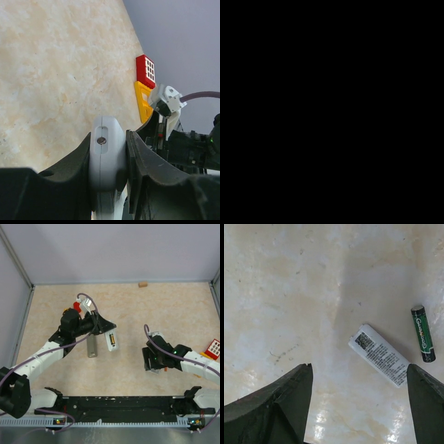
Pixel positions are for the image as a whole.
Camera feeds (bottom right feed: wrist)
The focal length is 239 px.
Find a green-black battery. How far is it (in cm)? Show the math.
Pixel: (422, 334)
Endpoints: (416, 306), (430, 361)
Span in pixels = √((430 − 416)² + (361 − 306)²) = 57 px
Actual span ≈ 4.4 cm
Distance = focal length × actual span / span in pixels = 239 × 4.4 / 57 = 18.4 cm
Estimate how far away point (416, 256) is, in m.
0.162
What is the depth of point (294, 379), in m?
0.111
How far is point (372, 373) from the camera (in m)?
0.201
